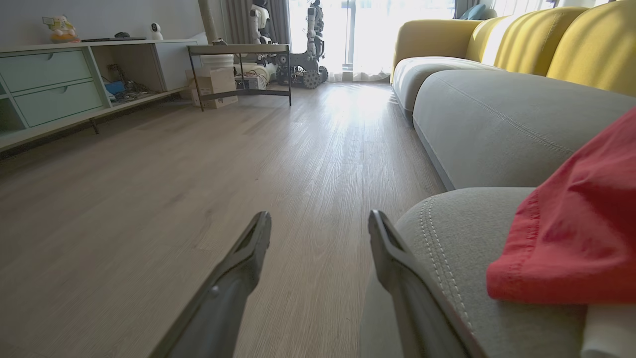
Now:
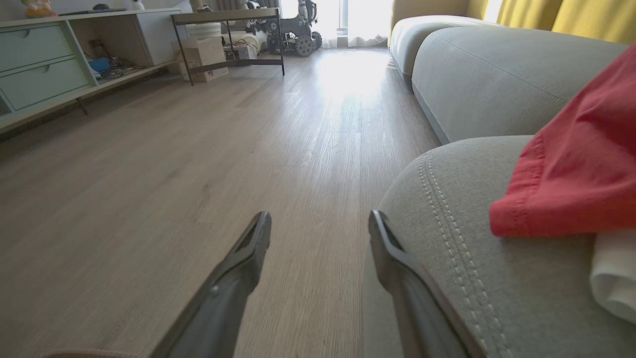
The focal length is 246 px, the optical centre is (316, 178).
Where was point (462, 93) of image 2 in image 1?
[462, 134]
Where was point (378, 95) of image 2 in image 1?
[381, 128]
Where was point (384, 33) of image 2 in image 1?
[387, 70]
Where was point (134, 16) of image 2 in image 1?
[152, 45]
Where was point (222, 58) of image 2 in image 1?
[233, 87]
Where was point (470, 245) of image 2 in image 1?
[468, 306]
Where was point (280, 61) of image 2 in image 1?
[288, 93]
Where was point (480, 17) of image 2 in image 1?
[478, 59]
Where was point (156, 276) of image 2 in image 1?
[151, 305]
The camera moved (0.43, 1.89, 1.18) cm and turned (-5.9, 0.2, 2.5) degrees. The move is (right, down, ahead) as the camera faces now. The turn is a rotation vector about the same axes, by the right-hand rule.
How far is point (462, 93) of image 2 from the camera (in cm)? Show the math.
Same point in image 1: (462, 134)
Lens distortion: small
Without the rotation = (462, 134) rotated by (5.9, -0.2, -2.5) degrees = (462, 101)
Disparity in y = 101 - 93 = 8 px, too small to triangulate
Depth ≈ 67.5 cm
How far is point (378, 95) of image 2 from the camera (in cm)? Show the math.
Same point in image 1: (381, 128)
Lens distortion: small
Without the rotation = (381, 128) rotated by (5.9, -0.2, -2.5) degrees = (379, 98)
Disparity in y = 98 - 95 = 3 px, too small to triangulate
Depth ≈ 151.1 cm
